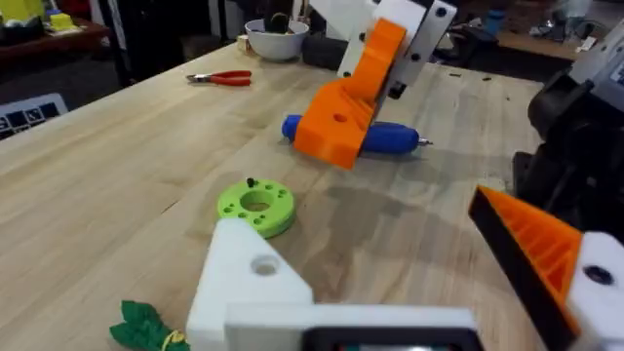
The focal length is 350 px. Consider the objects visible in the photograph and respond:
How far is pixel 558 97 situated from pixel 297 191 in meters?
0.305

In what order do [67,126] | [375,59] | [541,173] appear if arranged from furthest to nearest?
[67,126], [541,173], [375,59]

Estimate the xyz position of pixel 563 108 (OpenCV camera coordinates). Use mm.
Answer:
(249, -69, 348)

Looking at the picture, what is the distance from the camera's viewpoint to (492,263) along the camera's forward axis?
1.235 feet

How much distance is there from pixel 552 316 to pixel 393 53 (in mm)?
165

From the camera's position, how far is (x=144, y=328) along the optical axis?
282 mm

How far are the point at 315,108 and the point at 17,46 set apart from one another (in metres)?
1.450

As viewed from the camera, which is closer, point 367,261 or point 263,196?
point 367,261

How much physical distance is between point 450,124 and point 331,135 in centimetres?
49.3

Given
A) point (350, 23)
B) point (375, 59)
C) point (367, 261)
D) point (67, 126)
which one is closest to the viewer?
point (375, 59)

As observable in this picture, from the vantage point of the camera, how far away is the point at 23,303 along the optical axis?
0.314 m

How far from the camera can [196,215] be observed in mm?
414

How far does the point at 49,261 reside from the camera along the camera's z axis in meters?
0.352

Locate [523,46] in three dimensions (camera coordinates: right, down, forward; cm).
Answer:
(88.5, -55.0, 146.8)

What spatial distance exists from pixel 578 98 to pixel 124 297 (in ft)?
1.516

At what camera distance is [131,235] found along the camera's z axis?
1.261 feet

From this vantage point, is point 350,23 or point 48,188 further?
point 48,188

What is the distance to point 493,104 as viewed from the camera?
2.320ft

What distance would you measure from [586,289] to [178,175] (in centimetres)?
44.7

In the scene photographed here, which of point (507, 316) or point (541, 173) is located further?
point (541, 173)

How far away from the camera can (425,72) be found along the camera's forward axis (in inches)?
33.00

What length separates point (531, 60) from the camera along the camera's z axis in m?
1.443

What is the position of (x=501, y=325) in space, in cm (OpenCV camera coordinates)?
(17.4, 13.2, 32.0)
